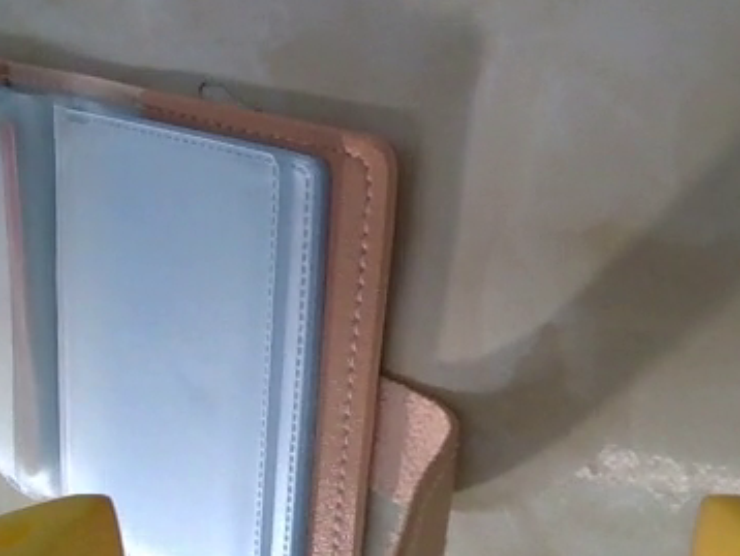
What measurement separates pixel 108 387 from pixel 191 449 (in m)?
0.03

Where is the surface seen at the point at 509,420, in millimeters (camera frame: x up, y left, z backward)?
(-23, -22, -130)

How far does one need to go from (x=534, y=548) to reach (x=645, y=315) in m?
0.04

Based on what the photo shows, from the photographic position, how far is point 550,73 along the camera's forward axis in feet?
0.37

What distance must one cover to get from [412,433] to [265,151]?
5.4cm

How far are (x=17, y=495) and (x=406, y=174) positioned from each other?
15.6 centimetres

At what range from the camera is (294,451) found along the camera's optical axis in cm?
14.8

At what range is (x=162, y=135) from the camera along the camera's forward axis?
15.1cm

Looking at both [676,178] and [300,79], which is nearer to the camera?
[676,178]

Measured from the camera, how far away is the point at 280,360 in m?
0.14

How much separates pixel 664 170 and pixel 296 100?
65 millimetres

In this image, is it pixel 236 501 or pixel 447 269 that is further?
pixel 236 501

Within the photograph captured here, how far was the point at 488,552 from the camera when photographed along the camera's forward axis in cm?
13.8

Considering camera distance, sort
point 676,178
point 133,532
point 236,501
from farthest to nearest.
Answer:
point 133,532, point 236,501, point 676,178

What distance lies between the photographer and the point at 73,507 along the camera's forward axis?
88 mm

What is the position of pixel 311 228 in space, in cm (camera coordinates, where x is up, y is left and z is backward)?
(0.8, 1.0, -13.6)

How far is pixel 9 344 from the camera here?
0.635 ft

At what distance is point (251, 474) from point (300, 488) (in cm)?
1.1

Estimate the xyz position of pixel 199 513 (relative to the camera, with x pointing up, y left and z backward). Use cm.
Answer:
(-4.6, 3.4, -16.5)

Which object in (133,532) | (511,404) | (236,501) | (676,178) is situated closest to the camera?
(676,178)

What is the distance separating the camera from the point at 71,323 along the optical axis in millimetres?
177

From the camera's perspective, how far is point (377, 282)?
13.3cm

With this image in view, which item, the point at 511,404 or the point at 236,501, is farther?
the point at 236,501
